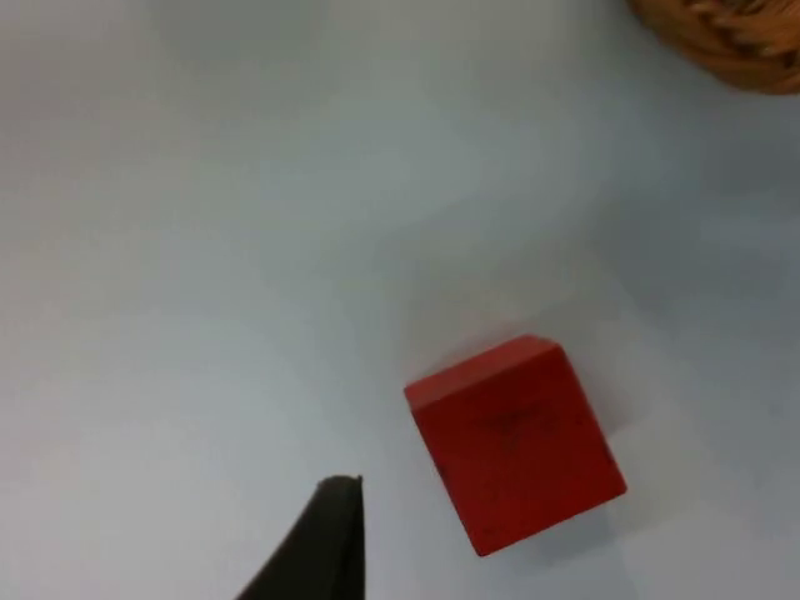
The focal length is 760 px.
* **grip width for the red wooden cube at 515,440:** 48 mm.
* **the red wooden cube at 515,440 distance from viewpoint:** 220 mm.
